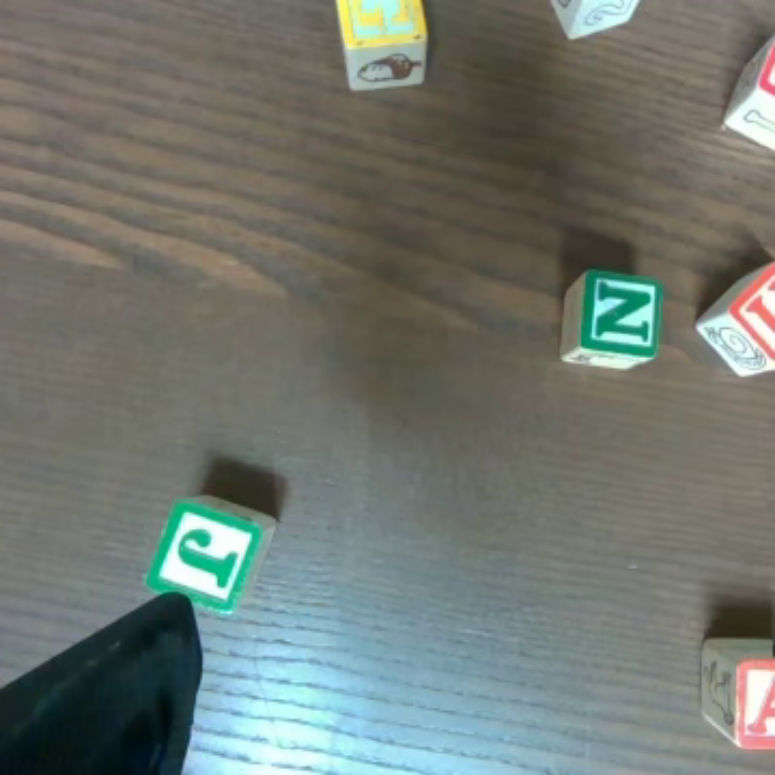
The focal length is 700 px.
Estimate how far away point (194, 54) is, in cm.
27.2
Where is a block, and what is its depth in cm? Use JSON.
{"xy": [767, 315], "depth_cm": 25.7}
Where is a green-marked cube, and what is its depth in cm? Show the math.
Position in the image: (216, 534)
Opposite edges: (163, 537), (257, 568)
Apparent size = √((257 - 163)² + (568 - 537)²) = 99 px
Actual size ≈ 3.2 cm
Depth = focal length × actual size / apparent size = 700 × 3.2 / 99 = 22.6 cm
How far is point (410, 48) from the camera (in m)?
0.256
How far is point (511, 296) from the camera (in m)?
0.277
